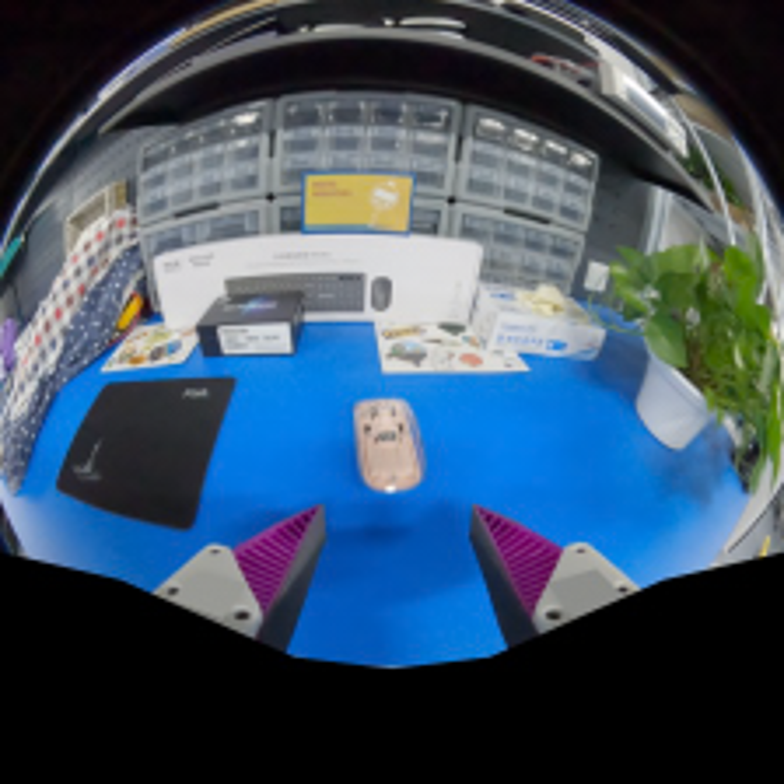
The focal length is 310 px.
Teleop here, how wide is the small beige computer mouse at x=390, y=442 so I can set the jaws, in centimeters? Probably around 5.7 centimeters.
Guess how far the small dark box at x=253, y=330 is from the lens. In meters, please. Looks like 0.366 meters.
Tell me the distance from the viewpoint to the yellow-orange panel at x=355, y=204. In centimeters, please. The camera is 35.8 centimeters from the yellow-orange panel at x=355, y=204.
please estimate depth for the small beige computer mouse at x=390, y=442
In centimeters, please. 27.2 centimeters.
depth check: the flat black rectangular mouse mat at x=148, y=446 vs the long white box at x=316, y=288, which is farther The long white box sits farther back.
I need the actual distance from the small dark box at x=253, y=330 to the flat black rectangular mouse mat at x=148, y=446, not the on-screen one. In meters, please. About 0.201 meters, straight-line.
